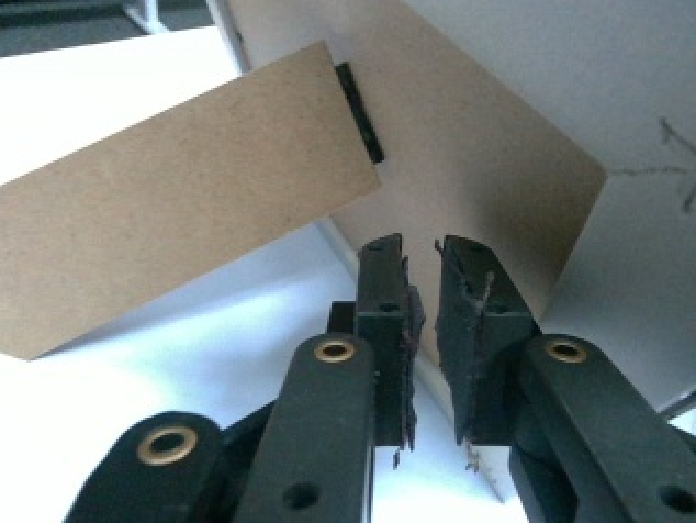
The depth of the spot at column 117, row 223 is 16 centimetres.
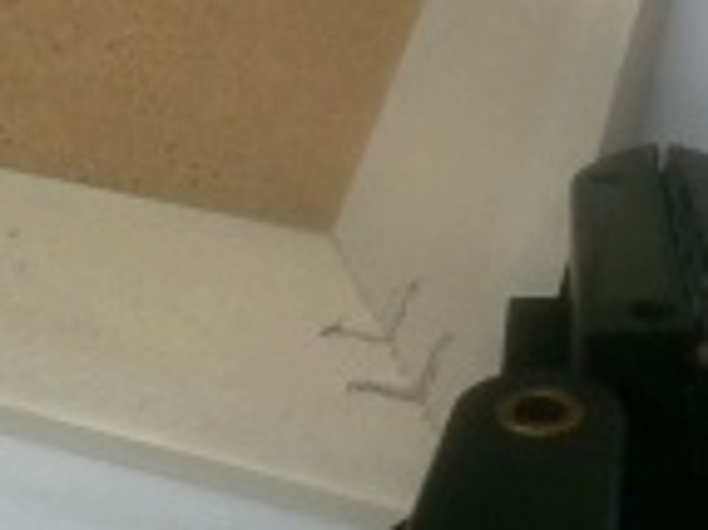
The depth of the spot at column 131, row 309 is 11 centimetres.
